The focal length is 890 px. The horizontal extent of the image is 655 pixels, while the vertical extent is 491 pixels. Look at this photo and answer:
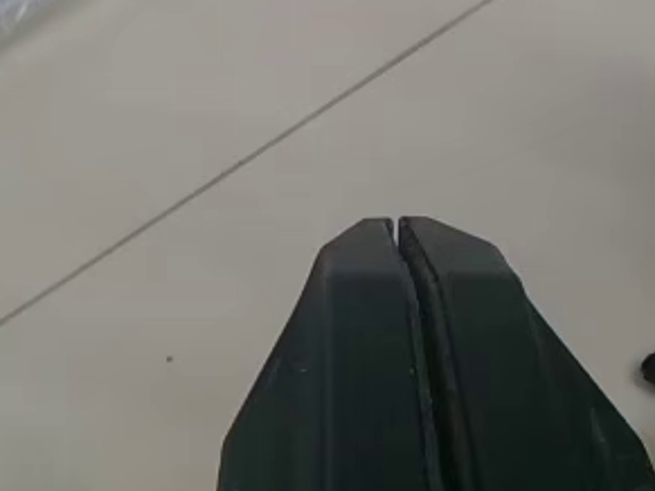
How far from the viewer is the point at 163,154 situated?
27.5 centimetres

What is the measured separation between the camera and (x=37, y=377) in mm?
211

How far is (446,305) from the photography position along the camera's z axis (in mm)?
73

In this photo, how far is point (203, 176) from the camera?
0.261 m

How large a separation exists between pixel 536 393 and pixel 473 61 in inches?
8.98

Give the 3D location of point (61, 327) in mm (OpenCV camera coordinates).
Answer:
(-67, 20, 223)

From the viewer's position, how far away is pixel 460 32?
29.9 cm

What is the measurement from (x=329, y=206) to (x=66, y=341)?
0.076m

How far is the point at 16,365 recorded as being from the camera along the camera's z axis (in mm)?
215

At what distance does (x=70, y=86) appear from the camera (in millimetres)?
325

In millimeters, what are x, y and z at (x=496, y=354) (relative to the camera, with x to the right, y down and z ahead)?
(13, 8, 69)

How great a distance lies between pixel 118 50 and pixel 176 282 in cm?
14.8

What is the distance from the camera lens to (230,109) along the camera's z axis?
0.942 feet

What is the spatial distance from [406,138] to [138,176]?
0.268ft

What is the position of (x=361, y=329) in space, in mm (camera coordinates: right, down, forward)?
(3, 7, 72)

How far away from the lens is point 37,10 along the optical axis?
1.217 feet
